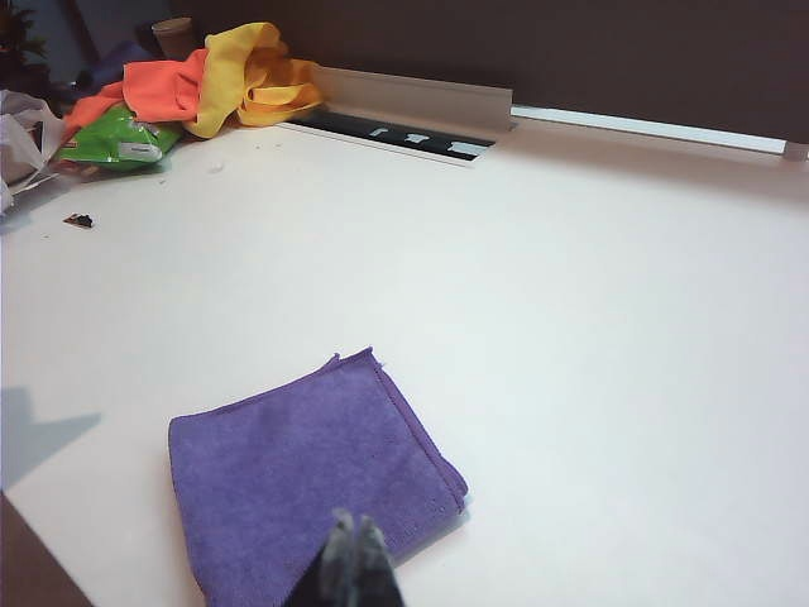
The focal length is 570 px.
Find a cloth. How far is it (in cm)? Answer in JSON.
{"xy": [266, 464], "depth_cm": 37.1}
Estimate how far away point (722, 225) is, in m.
0.537
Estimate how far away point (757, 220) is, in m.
0.537
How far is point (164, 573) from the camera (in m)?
0.331
